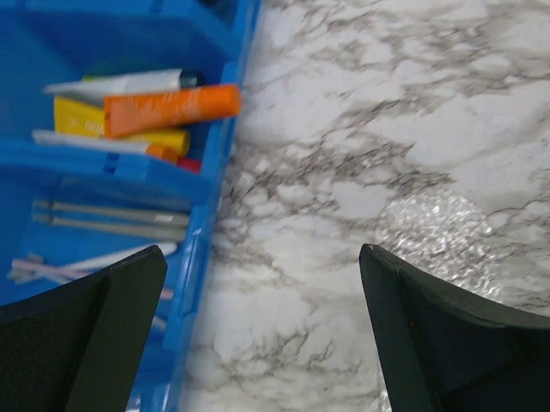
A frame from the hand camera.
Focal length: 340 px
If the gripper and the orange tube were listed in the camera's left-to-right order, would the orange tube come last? no
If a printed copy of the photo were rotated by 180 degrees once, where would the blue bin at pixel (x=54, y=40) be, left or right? right
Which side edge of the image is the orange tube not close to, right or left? right
